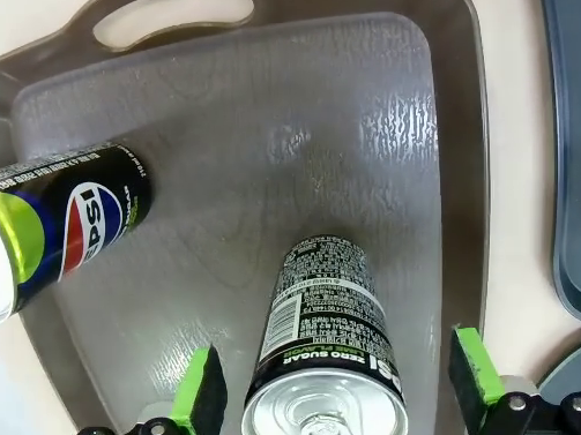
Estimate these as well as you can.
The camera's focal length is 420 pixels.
Between the upright can at x=319, y=322 and the brown tray at x=394, y=113, how far is it? 116 mm
Kindly provide the distance between pixel x=12, y=128 and pixel x=506, y=120. 292 mm
In terms of distance to the camera, which is greater: the upright can at x=319, y=322 or pixel x=506, y=120? pixel x=506, y=120
How far off is the brown tray at x=394, y=113 from whoever took this picture? 200 mm
How far apart, point to point, are pixel x=274, y=357 and pixel x=463, y=370? 59 mm
Does the camera see pixel x=463, y=370 at a greater distance than pixel x=266, y=230? (yes/no) no
What's the range from the camera to pixel x=274, y=357? 125 mm
Does pixel x=12, y=128 sit beyond the 400 mm mark from the camera? (yes/no) no
